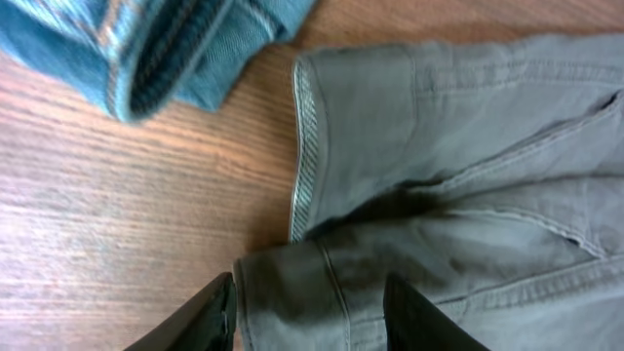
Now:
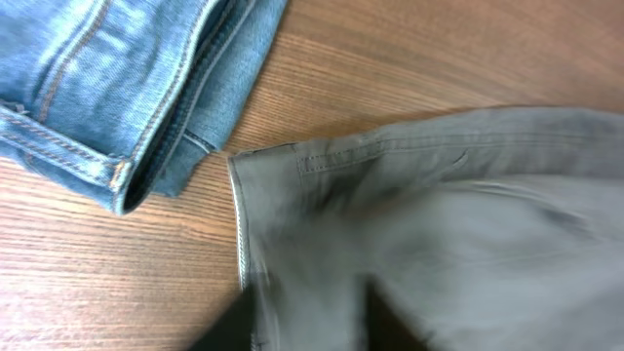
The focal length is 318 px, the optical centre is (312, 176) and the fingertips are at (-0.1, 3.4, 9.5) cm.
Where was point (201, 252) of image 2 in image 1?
[244, 197]
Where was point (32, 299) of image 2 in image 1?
[5, 244]
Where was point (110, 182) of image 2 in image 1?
[99, 35]
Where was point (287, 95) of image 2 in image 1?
out of view
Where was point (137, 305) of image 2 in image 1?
[154, 262]
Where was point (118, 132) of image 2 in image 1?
out of view
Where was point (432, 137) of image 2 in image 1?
[589, 67]
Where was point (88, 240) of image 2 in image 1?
[81, 166]
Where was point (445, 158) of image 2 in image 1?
[595, 97]
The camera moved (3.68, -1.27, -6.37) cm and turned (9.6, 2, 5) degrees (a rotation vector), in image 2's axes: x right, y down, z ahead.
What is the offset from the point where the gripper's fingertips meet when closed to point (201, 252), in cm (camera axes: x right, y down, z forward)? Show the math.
In image 1: (244, 197)
Lens distortion: small
Without the rotation = (244, 197) rotated by (-9.6, -2, -5) degrees = (235, 259)
Parallax in x = 235 - 201 = 34 px
Pixels from centre = 235 - 312 = -77 px
Depth = (focal length * move right - pixels from centre * move ahead) / parallax = (318 * 3.68 - (-77) * (-6.37)) / 34 = (1170.24 - 490.49) / 34 = 679.75 / 34 = 20.0 cm
Right of the camera = (x - centre x) * depth / focal length = (201 - 312) * 20.0 / 318 = -7.0 cm
Down from the camera = (y - centre y) * depth / focal length = (252 - 176) * 20.0 / 318 = 4.8 cm
From the fingertips = (right, down, depth) - fingertips = (-7.0, 4.8, 20.0) - (-0.1, 3.4, 9.5) = (-6.9, 1.4, 10.5) cm
Would the fingertips close on that exact spot? no
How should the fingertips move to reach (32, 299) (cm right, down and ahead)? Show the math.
In image 1: (5, 244)
Lens distortion: small
Without the rotation = (5, 244) rotated by (-9.6, -2, -5) degrees = (-27, 336)
Parallax in x = -27 - 32 = -59 px
Pixels from centre = -27 - 312 = -339 px
Depth = (focal length * move right - pixels from centre * move ahead) / parallax = (318 * 3.68 - (-339) * (-6.37)) / (-59) = (1170.24 - 2159.43) / (-59) = -989.19 / (-59) = 16.8 cm
Right of the camera ~ -15.0 cm
Down from the camera ~ 6.6 cm
From the fingertips = (right, down, depth) - fingertips = (-15.0, 6.6, 16.8) - (-0.1, 3.4, 9.5) = (-14.9, 3.2, 7.3) cm
Would the fingertips close on that exact spot? no
